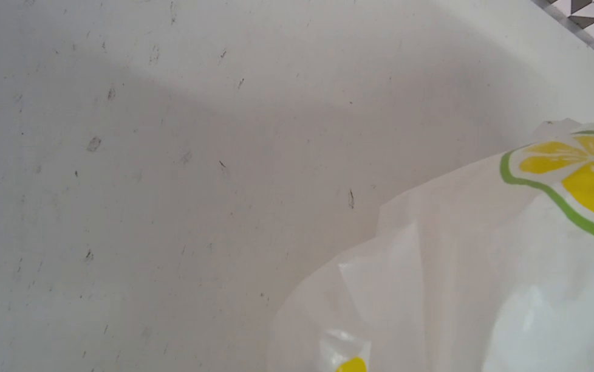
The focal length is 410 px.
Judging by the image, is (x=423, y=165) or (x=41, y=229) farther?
(x=423, y=165)

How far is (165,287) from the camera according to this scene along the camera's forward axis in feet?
0.599

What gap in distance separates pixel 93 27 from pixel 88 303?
0.384ft

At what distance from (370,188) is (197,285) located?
117 mm

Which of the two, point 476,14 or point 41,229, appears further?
point 476,14

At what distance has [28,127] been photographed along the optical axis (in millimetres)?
166

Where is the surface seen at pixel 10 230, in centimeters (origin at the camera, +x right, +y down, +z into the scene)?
(-11.3, 1.6, 15.8)

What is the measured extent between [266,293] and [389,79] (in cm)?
15.7

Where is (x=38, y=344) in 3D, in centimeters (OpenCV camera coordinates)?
(-10.0, 5.7, 15.7)

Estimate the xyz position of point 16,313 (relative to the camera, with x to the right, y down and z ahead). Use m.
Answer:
(-0.108, 0.046, 0.155)

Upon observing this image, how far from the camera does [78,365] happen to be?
16.2 centimetres

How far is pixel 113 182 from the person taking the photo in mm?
179

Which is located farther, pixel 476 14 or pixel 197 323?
pixel 476 14

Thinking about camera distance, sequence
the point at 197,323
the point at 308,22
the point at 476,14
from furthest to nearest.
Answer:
the point at 476,14, the point at 308,22, the point at 197,323

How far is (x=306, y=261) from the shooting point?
220mm

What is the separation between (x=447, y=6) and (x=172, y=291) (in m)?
0.280

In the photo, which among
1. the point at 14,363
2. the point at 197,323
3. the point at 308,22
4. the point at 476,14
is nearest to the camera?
the point at 14,363

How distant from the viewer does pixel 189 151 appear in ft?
0.650

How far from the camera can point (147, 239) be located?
7.17 inches

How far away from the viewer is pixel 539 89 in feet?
1.179

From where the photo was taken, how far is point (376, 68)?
269 mm

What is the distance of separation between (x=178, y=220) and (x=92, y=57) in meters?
0.082

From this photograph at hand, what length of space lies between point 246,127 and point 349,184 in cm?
7.0
